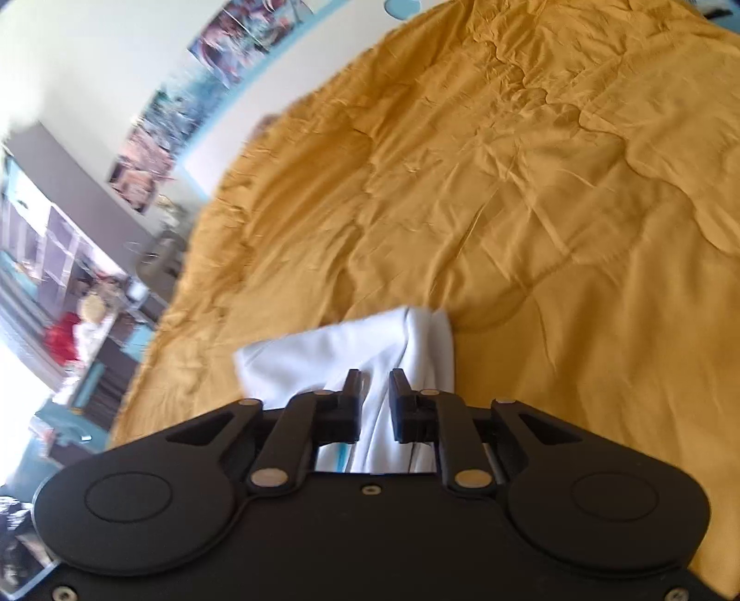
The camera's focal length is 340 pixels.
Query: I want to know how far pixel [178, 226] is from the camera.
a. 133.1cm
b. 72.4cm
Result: a. 133.1cm
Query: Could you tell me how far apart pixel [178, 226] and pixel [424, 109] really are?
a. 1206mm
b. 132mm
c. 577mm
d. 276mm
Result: a. 1206mm
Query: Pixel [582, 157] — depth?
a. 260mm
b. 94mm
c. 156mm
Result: a. 260mm
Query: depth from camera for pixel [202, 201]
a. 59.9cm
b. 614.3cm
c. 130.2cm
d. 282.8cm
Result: c. 130.2cm
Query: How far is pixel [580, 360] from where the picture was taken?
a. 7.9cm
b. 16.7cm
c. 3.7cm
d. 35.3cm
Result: b. 16.7cm
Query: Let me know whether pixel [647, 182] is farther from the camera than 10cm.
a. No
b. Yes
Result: b. Yes
